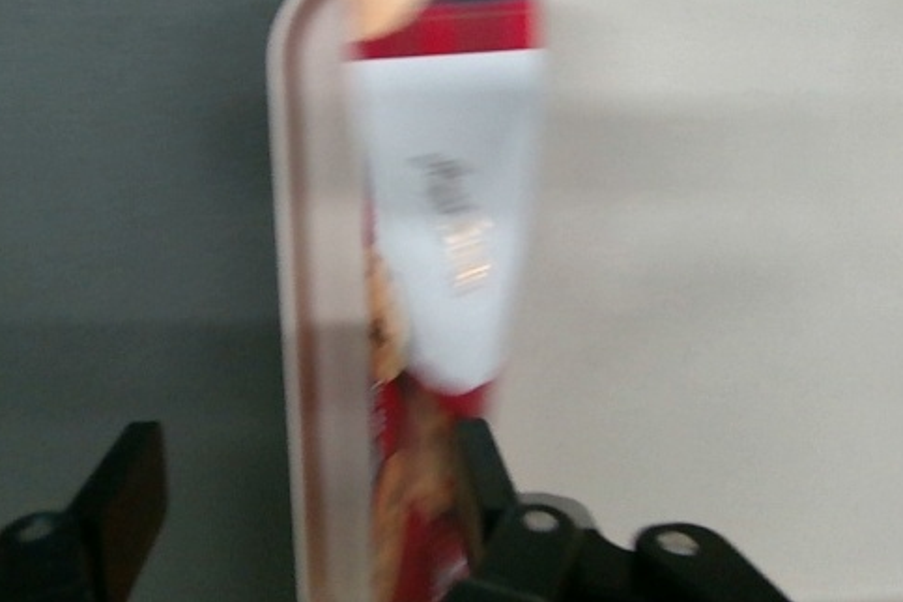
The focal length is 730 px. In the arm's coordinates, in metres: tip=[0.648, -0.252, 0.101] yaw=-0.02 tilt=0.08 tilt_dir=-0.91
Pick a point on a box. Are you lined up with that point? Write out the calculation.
Box: pixel (442, 255)
Going straight down, the gripper lands at: (304, 289)
Offset right in the image ≈ 0.043 m
Offset up in the image ≈ 0.025 m
Image right, in the arm's axes = (cos(yaw), sin(yaw)) = (cos(-0.02), sin(-0.02)) = (1.000, -0.020)
Image up, in the arm's axes = (-sin(yaw), cos(yaw)) = (0.020, 1.000)
Move = offset right * image right + offset up * image up = 0.043 * (1.000, -0.020) + 0.025 * (0.020, 1.000) = (0.043, 0.024) m
New position = tip + move = (0.648, -0.252) + (0.043, 0.024) = (0.691, -0.228) m
Length of the move = sqrt(0.043^2 + 0.024^2) = 0.049 m
Lined up (within 0.02 m)? 0.049 >= 0.02, so no
